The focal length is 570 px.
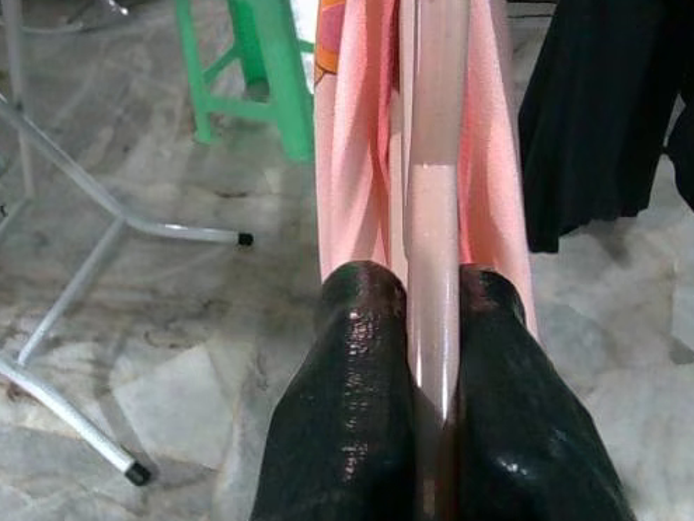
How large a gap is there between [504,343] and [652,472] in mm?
923

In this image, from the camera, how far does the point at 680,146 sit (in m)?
0.78

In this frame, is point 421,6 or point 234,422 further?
point 234,422

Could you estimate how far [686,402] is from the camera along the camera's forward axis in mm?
885

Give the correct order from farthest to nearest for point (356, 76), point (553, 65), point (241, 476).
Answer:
1. point (241, 476)
2. point (553, 65)
3. point (356, 76)

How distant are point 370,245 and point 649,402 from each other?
92.7cm

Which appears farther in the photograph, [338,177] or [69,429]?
[69,429]

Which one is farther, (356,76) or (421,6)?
(356,76)

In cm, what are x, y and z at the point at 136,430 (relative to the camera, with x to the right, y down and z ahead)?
(-33.0, 26.9, 91.3)

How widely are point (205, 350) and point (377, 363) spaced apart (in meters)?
0.98

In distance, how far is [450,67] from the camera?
7.6 centimetres

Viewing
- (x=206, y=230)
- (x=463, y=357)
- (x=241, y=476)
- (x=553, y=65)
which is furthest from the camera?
(x=206, y=230)

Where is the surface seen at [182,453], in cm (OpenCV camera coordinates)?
(-24.9, 29.5, 88.2)

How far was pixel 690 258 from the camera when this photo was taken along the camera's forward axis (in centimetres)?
107.9

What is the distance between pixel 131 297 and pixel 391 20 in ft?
3.47

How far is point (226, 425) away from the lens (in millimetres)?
903

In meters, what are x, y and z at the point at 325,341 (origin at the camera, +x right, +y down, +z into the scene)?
(-0.002, 0.010, 0.070)

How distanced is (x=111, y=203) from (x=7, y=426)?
1.324ft

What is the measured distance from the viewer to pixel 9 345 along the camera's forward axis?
105.3 cm

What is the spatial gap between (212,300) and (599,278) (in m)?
0.73

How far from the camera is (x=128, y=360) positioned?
1.00 m

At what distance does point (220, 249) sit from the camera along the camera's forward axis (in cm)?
116.1

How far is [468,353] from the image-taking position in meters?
0.07
